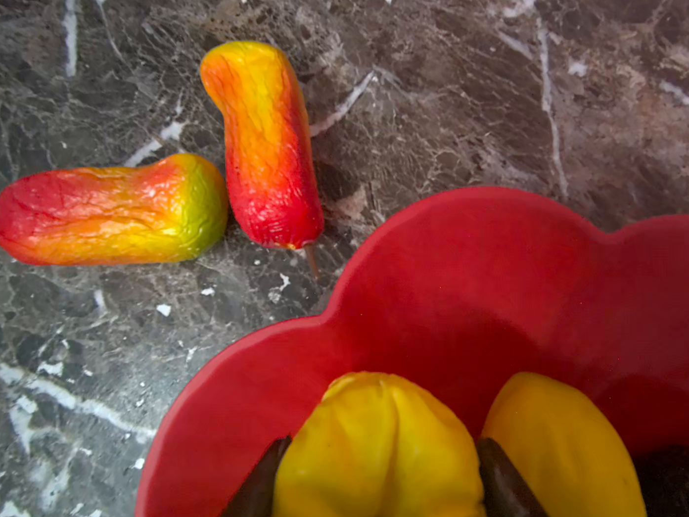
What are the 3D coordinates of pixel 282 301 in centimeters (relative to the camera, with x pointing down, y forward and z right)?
(1.8, 15.0, -2.6)

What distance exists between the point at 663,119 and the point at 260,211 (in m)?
0.19

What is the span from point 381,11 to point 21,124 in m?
0.18

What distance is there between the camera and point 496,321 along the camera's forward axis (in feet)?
0.39

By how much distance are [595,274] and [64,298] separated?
0.697 feet

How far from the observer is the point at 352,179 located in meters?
0.15

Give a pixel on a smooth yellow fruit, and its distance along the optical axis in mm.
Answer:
[567,448], 93 mm

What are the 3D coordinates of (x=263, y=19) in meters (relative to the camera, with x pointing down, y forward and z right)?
(-0.109, 0.170, -0.038)

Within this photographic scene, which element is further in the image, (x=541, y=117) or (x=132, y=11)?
(x=132, y=11)

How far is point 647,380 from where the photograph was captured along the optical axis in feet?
0.37

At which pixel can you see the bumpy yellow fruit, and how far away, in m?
(381, 473), 0.069 m

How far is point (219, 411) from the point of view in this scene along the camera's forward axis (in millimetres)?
102

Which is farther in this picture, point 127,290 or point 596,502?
point 127,290

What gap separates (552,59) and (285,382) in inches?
7.07

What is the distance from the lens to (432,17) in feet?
0.53

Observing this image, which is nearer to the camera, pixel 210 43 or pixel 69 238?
pixel 69 238

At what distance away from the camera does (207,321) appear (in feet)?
0.50

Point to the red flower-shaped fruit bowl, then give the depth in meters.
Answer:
[474, 268], 0.110 meters

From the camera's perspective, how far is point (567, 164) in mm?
145

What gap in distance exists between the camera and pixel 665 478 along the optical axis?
9.8 cm
